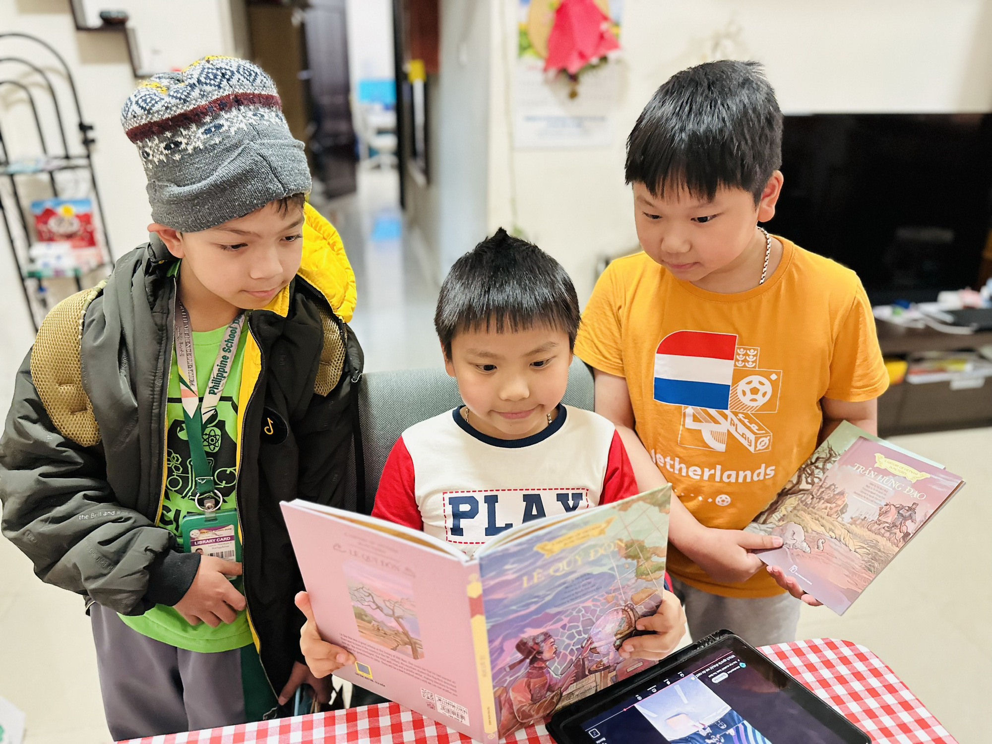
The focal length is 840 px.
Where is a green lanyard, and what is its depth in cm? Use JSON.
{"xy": [207, 402], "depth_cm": 83.3}
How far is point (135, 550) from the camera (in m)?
0.782
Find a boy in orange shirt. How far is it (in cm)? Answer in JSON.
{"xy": [722, 342], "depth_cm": 87.6}
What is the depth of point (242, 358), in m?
0.841
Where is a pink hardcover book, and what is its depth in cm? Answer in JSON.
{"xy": [850, 513], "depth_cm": 82.3}
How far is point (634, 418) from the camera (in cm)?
95.2
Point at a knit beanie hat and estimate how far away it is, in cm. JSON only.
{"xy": [212, 144], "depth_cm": 73.2}
